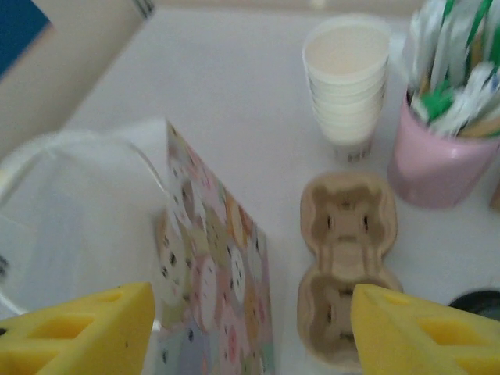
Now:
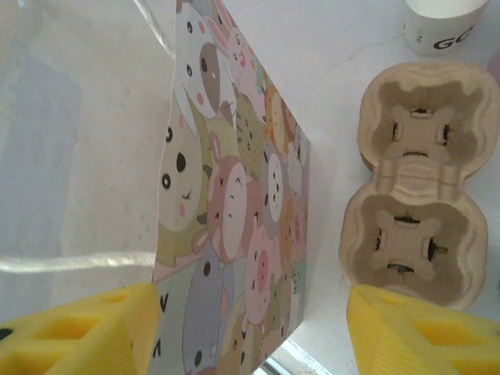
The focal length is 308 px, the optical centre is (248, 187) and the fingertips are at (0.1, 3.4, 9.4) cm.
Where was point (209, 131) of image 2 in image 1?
[189, 237]
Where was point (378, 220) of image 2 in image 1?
[326, 296]
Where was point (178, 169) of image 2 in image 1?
[171, 264]
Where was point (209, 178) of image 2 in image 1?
[190, 269]
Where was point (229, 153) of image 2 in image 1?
[202, 250]
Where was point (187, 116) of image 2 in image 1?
[176, 229]
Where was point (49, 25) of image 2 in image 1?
[68, 170]
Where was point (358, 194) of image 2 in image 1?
[307, 275]
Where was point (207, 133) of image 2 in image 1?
[188, 239]
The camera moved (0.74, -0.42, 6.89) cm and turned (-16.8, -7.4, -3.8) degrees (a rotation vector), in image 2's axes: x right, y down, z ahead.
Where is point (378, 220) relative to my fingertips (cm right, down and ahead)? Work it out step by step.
Match in image 1: (326, 296)
Lens distortion: small
Corrected for the turn = (326, 296) rotated by (16.8, 7.4, 3.8) degrees = (360, 210)
Parallax in x = 360 - 378 = -18 px
Pixels from centre = 360 - 248 = 112 px
Depth = (focal length × move right - pixels from centre × move ahead) / parallax = (308 × 0.74 - 112 × 6.89) / (-18) = (227.92 - 771.68) / (-18) = -543.76 / (-18) = 30.2 cm
Right of the camera = (x - centre x) × depth / focal length = (378 - 248) × 30.2 / 308 = 12.7 cm
Down from the camera = (y - centre y) × depth / focal length = (220 - 187) × 30.2 / 308 = 3.2 cm
From the fingertips = (right, down, depth) - fingertips = (12.7, 3.2, 30.2) - (0.1, 3.4, 9.4) = (12.6, -0.2, 20.8) cm
Would the fingertips close on that exact spot? no
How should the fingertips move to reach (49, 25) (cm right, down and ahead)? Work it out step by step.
Match in image 1: (68, 170)
Lens distortion: small
Corrected for the turn = (68, 170) rotated by (16.8, 7.4, 3.8) degrees = (113, 68)
Parallax in x = 113 - 49 = 64 px
Pixels from centre = 113 - 248 = -135 px
Depth = (focal length × move right - pixels from centre × move ahead) / parallax = (308 × 0.74 - (-135) × 6.89) / 64 = (227.92 - (-930.15)) / 64 = 1158.07 / 64 = 18.1 cm
Right of the camera ≈ -11.8 cm
Down from the camera ≈ -9.7 cm
From the fingertips = (right, down, depth) - fingertips = (-11.8, -9.7, 18.1) - (0.1, 3.4, 9.4) = (-11.9, -13.1, 8.7) cm
Would the fingertips close on that exact spot? no
